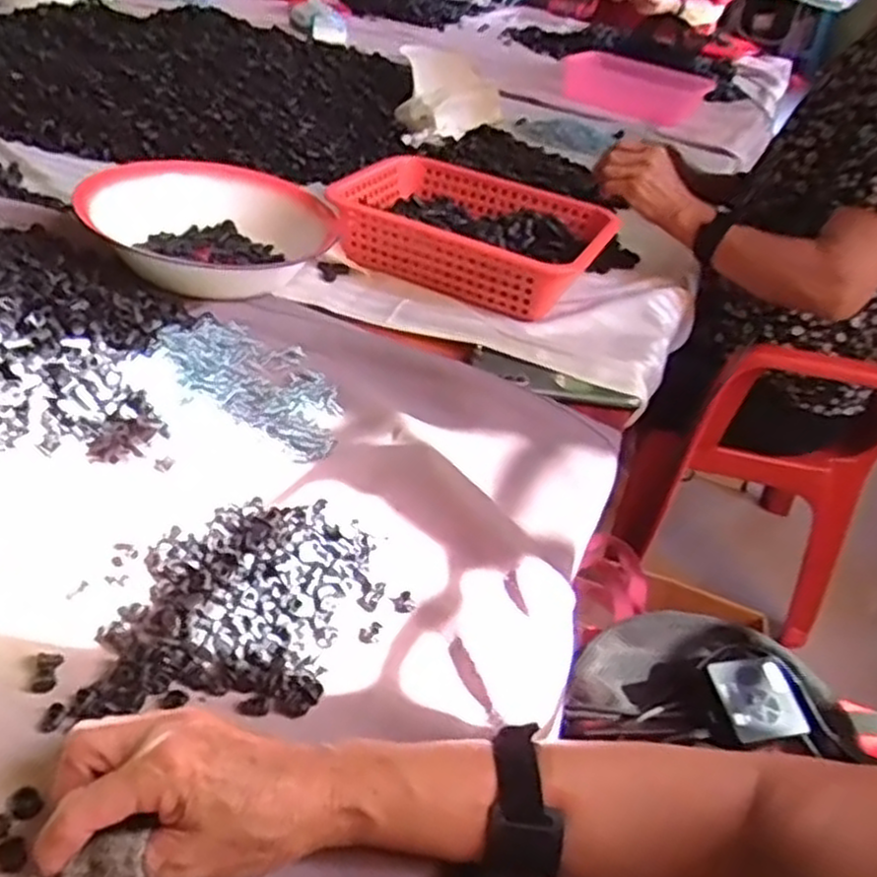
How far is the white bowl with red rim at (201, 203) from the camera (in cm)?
84.3
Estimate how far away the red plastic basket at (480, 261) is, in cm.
94.2
